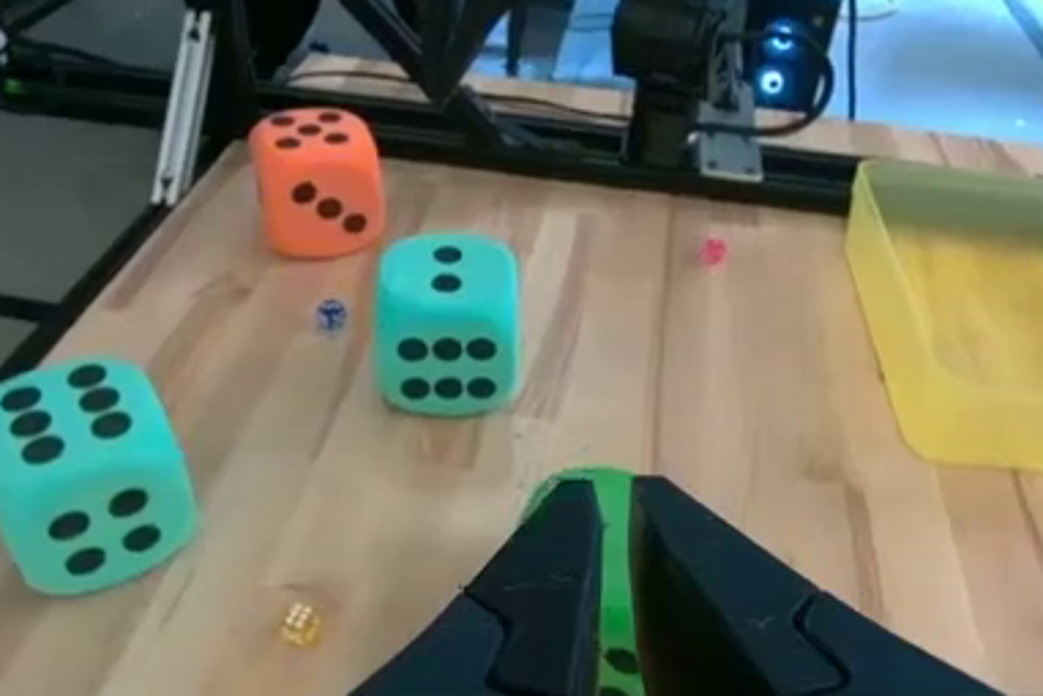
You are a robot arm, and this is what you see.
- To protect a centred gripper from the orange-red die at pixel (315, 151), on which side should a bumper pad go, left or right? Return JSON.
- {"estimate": "left"}
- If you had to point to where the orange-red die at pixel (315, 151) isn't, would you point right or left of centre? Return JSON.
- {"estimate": "right"}
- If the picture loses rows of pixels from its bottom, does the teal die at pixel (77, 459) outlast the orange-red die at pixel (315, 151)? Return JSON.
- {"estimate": "no"}
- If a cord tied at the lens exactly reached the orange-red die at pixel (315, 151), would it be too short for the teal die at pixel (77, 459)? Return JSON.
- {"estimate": "no"}
